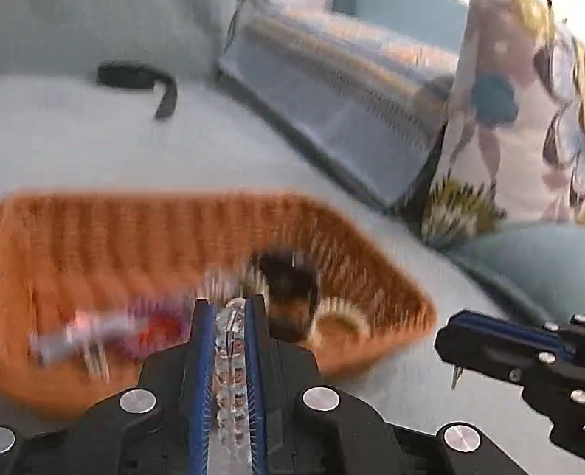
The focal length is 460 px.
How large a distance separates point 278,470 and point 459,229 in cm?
52.9

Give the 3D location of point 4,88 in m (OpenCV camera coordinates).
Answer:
(-0.582, -0.299, 0.753)

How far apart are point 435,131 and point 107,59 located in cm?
79.2

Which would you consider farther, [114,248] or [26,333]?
[114,248]

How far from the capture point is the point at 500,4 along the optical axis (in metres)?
0.46

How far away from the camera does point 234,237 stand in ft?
1.28

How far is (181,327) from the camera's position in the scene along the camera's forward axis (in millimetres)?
281

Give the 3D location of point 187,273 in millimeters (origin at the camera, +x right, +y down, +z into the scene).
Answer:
(-87, 30, 368)

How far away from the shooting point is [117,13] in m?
0.94

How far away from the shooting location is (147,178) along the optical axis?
525mm

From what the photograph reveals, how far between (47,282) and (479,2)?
0.56 m

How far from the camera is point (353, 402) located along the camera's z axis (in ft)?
0.27

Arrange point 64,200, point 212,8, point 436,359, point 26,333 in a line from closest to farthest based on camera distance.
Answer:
point 26,333, point 64,200, point 436,359, point 212,8

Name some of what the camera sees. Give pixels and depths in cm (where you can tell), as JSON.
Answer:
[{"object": "orange woven basket", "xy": [25, 259], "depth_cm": 29.3}, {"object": "clear beaded bracelet", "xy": [230, 377]}, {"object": "floral pillow", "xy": [549, 111], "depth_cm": 49.4}]

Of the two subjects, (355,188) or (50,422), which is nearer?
(50,422)

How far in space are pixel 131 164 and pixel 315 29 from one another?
54.9 centimetres

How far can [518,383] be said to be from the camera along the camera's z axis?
0.15 m

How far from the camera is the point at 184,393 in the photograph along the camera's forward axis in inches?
3.32
